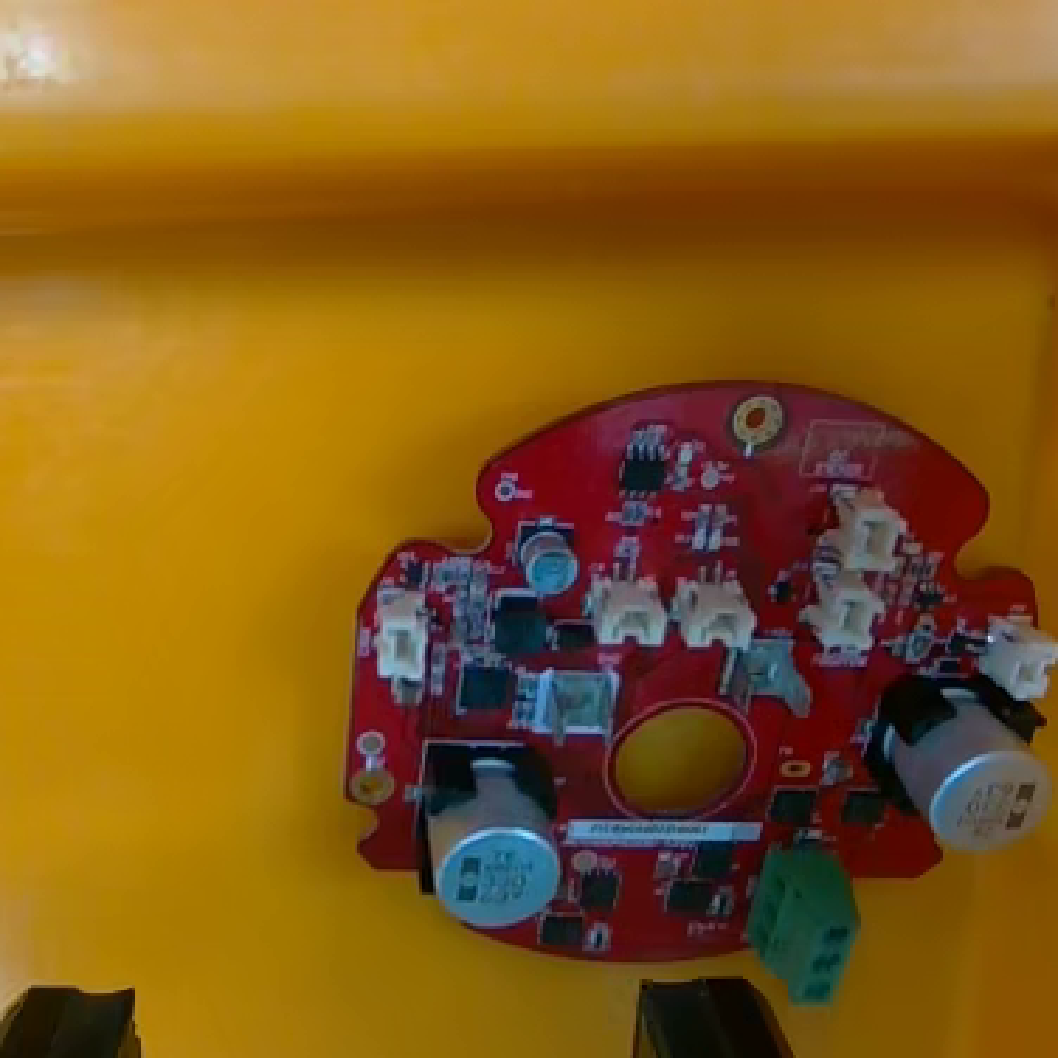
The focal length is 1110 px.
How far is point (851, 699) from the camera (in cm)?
15.1
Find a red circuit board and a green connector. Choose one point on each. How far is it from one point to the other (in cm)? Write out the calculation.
Red circuit board: pixel (758, 488), depth: about 13.8 cm
Green connector: pixel (806, 918), depth: about 15.2 cm
Gap across the image: about 6.0 cm
Depth gap = 15.2 - 13.8 = 1.4 cm
Total distance = sqrt(gap across the image^2 + depth gap^2) = sqrt(6.0^2 + 1.4^2) = 6.2 cm
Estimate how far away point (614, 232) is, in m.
0.138
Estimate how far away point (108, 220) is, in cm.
13.2
